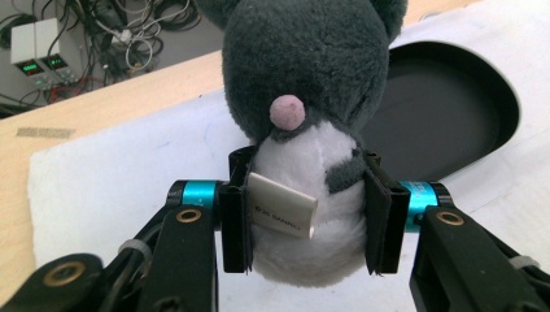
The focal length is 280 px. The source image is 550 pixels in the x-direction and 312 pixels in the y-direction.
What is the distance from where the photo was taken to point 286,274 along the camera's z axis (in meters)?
0.087

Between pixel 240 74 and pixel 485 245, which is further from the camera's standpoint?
pixel 240 74

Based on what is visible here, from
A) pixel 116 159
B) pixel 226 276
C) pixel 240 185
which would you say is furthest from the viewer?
pixel 116 159

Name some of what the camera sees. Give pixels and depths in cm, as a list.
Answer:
- grey-and-white plush toy (305, 129): 8.3 cm
- empty black oval tray (454, 117): 31.0 cm

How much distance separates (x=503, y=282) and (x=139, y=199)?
28.0 centimetres

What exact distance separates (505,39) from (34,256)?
610 millimetres

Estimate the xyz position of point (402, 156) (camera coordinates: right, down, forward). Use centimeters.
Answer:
(13.4, 0.1, 29.0)

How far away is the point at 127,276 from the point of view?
61 millimetres

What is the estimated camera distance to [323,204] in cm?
8.2

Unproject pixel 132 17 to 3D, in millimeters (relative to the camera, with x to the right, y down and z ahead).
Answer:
(-833, -815, 1650)

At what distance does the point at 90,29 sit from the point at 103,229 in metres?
1.740

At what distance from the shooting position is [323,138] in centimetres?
8.4

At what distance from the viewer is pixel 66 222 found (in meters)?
0.260

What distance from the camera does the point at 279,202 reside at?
78mm

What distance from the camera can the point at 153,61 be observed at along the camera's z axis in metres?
1.492

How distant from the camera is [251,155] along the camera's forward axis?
0.305 ft

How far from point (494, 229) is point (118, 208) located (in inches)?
14.03

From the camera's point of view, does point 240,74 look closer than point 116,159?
Yes
